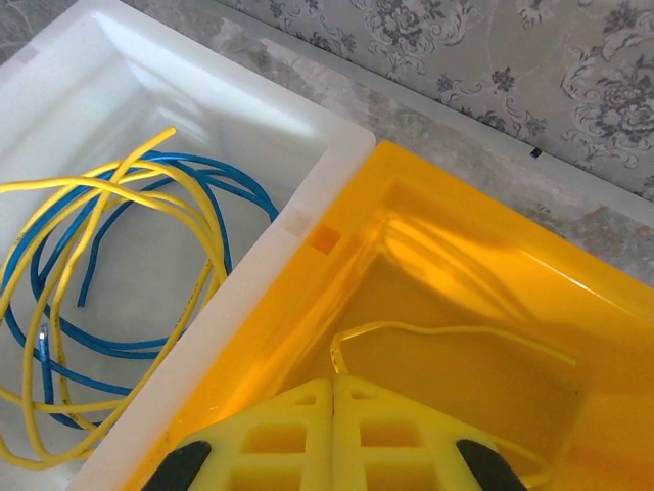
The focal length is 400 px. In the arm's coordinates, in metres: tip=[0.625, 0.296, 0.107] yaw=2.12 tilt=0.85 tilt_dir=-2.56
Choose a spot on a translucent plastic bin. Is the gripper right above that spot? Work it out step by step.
Translucent plastic bin: pixel (460, 205)
Going straight down, the gripper lands at: (339, 405)
Offset right in the image ≈ 0.034 m
Offset up in the image ≈ 0.046 m
Image right, in the arm's axes = (cos(yaw), sin(yaw)) = (cos(2.12), sin(2.12)) = (-0.522, 0.853)
Image up, in the arm's axes = (-sin(yaw), cos(yaw)) = (-0.853, -0.522)
Move = offset right × image right + offset up × image up = 0.034 × (-0.522, 0.853) + 0.046 × (-0.853, -0.522) = (-0.057, 0.005) m
Target = tip + move = (0.625, 0.296) + (-0.057, 0.005) = (0.568, 0.301) m
Length of the move = √((-0.057)² + 0.005²) = 0.057 m
Lined up (within 0.02 m)? 0.057 ≥ 0.02, so no
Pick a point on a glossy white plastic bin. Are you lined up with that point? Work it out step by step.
Glossy white plastic bin: pixel (308, 134)
Going straight down, the gripper lands at: (339, 405)
Offset right in the image ≈ -0.006 m
Offset up in the image ≈ 0.073 m
Image right, in the arm's axes = (cos(yaw), sin(yaw)) = (cos(2.12), sin(2.12)) = (-0.522, 0.853)
Image up, in the arm's axes = (-sin(yaw), cos(yaw)) = (-0.853, -0.522)
Move = offset right × image right + offset up × image up = -0.006 × (-0.522, 0.853) + 0.073 × (-0.853, -0.522) = (-0.059, -0.043) m
Target = tip + move = (0.625, 0.296) + (-0.059, -0.043) = (0.566, 0.253) m
Length of the move = √((-0.059)² + (-0.043)²) = 0.073 m
Lined up (within 0.02 m)? 0.073 ≥ 0.02, so no
